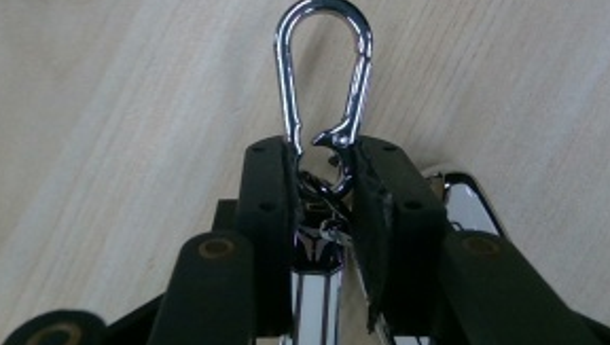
Prompt: Measured from the camera, is the spot at (115, 111) farther than the spot at (494, 261)?
1) No
2) Yes
Response: 2

Prompt: At what distance from the camera does the spot at (541, 45) appear?
1) 8.3 cm
2) 12.2 cm
3) 17.9 cm
Response: 2

Prompt: How far into the scene is the spot at (467, 265), counting from the camera?
1) 11.0 cm
2) 6.9 cm
3) 2.7 cm
4) 4.3 cm
Response: 2

Prompt: What's the depth to the spot at (600, 206)?
1) 7.8 cm
2) 21.5 cm
3) 12.9 cm
4) 4.7 cm
Response: 3

Prompt: Find the distance between the spot at (113, 176) and the camera.
1) 6.9 cm
2) 13.3 cm
3) 3.6 cm
4) 25.6 cm
Response: 2

Prompt: Checking: how far is the spot at (162, 276) from my camera right now?
1) 19.3 cm
2) 13.8 cm
3) 7.0 cm
4) 9.9 cm
Response: 2

